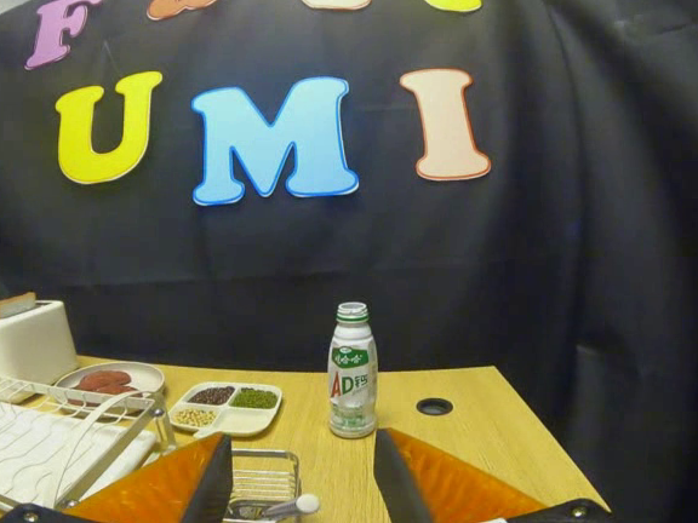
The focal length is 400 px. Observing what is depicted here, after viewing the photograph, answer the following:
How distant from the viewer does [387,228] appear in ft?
2.58

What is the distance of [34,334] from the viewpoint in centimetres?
50.5

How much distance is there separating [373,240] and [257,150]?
1.036 feet

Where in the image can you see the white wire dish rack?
(4, 435)

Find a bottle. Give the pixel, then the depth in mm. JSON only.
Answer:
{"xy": [352, 373], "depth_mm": 448}

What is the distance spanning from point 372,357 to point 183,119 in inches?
27.20

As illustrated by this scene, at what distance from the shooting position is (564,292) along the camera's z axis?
0.76 m

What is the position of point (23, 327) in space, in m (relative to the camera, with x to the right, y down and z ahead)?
(-0.527, 0.117, 0.480)

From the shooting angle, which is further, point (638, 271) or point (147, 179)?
point (147, 179)

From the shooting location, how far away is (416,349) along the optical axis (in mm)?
802

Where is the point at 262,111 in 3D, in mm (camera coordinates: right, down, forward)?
(-173, -362, 764)

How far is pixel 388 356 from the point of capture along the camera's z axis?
0.80 metres

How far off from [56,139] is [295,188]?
0.64m

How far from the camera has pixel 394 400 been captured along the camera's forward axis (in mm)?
580

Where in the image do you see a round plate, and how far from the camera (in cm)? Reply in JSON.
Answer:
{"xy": [109, 381], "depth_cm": 55.6}

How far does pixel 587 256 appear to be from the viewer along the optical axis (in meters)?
0.72

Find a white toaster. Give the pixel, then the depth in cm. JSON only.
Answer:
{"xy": [17, 342], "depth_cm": 45.9}

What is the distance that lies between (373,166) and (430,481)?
738mm

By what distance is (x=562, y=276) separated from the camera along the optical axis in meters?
0.76

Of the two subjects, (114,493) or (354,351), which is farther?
(354,351)

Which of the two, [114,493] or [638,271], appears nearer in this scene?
[114,493]
